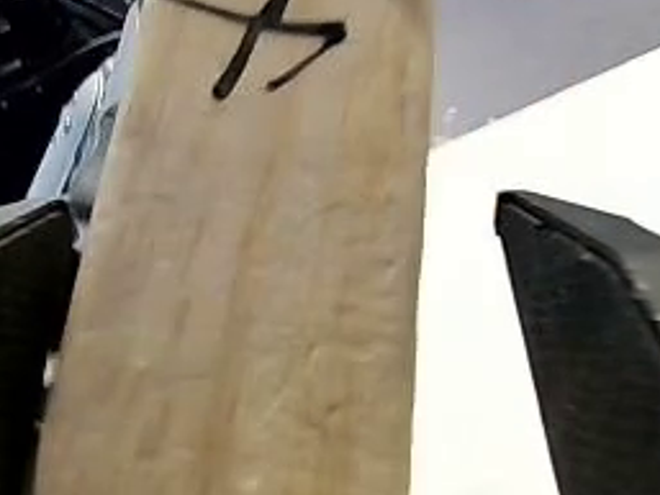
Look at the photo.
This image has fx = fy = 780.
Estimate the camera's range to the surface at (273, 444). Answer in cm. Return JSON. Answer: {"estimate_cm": 8.2}
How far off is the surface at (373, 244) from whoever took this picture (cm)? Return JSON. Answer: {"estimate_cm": 8.9}
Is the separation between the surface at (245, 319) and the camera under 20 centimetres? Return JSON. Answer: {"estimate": true}
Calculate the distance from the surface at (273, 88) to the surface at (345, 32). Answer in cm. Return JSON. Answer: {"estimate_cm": 1.2}
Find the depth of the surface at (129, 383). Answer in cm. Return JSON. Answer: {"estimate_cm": 8.2}
